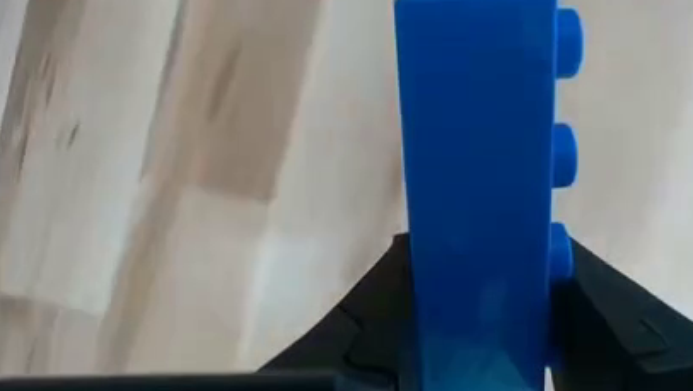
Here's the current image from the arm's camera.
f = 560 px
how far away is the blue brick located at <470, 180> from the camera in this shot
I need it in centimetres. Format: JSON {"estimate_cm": 7.5}
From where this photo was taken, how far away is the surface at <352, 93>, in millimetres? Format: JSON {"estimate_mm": 190}
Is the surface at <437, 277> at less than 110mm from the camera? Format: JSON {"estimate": true}
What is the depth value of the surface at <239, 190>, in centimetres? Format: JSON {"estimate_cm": 19.6}
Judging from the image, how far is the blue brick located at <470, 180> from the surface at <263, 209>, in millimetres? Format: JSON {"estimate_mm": 129}
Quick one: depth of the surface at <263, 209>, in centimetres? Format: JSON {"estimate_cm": 19.6}
